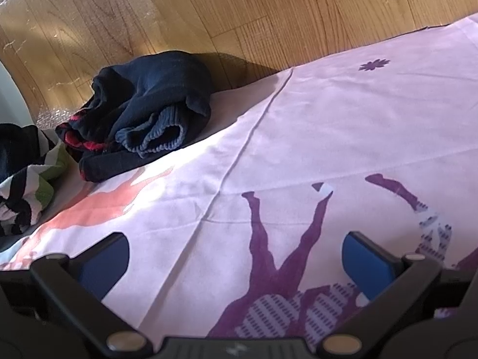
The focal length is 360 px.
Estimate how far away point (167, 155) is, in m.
0.310
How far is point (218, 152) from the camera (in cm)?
27.5
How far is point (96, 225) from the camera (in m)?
0.251
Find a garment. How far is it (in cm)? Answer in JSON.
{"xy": [148, 106], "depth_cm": 32.0}
